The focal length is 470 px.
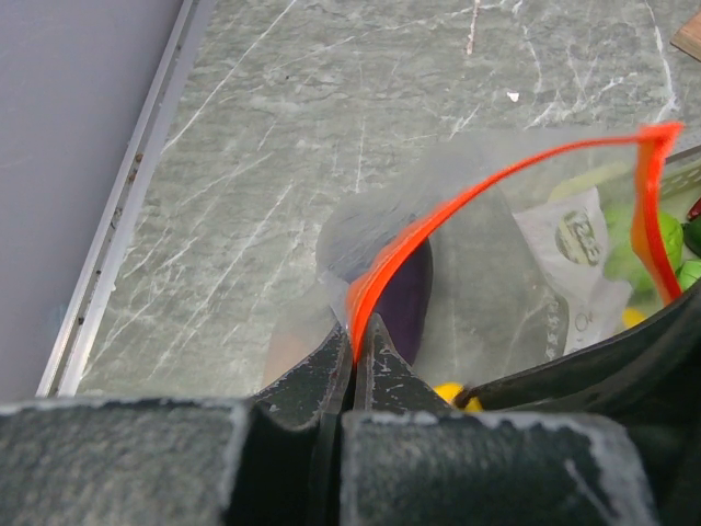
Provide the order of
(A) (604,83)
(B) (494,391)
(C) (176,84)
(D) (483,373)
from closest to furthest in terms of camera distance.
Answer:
1. (B) (494,391)
2. (D) (483,373)
3. (A) (604,83)
4. (C) (176,84)

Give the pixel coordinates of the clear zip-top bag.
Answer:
[480, 285]

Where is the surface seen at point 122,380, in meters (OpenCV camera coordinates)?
(-0.177, 0.092, 0.379)

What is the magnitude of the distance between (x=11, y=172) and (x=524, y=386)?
40.6cm

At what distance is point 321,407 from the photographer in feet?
0.253

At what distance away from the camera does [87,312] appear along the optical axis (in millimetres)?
417

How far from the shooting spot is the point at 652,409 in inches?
3.39

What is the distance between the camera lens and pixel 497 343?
1.169ft

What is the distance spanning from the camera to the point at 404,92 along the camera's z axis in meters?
0.451

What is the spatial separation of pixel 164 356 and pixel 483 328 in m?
0.252

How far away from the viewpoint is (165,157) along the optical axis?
1.483 ft

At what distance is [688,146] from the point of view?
1.011 feet

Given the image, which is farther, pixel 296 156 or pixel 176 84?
pixel 176 84

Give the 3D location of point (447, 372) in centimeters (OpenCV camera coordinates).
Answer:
(7.4, 8.2, 35.3)

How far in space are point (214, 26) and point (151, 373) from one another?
358 mm

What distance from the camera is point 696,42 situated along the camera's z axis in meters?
0.424

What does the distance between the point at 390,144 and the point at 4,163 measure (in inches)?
12.02
